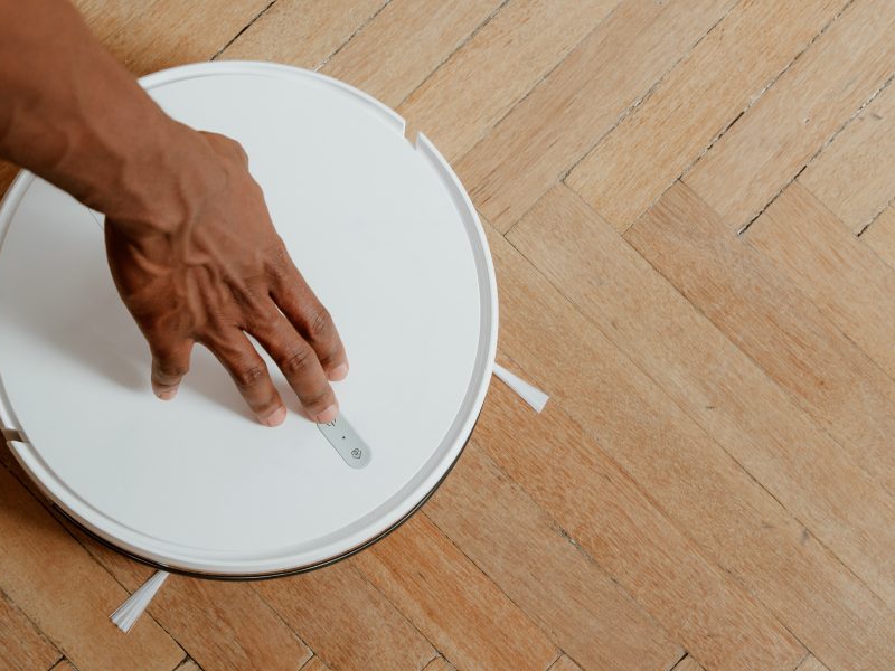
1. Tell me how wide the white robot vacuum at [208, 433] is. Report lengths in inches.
13.7 inches
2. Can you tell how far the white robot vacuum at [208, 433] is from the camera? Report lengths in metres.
0.803 metres
